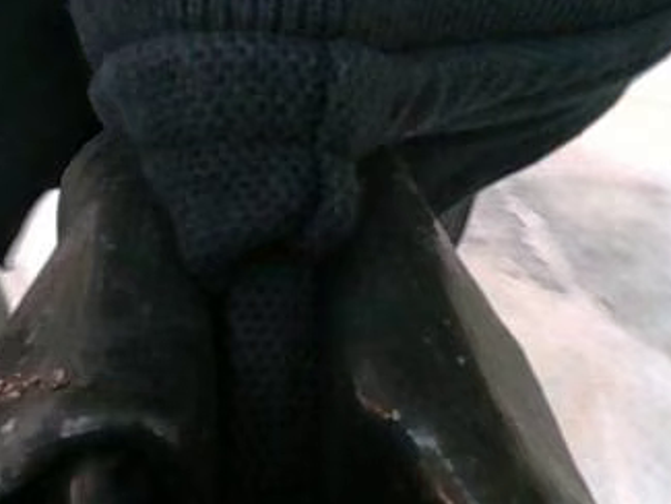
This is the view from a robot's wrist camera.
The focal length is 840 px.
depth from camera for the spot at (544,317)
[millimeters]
Estimated at 749 mm.

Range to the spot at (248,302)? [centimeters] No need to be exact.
It's about 6 cm away.

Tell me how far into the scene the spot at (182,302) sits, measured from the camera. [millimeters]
Its depth is about 61 mm.

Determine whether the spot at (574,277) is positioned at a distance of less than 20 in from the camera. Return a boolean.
False

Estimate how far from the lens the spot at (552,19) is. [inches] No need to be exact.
It's roughly 3 in from the lens.

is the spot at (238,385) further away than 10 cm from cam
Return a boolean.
False

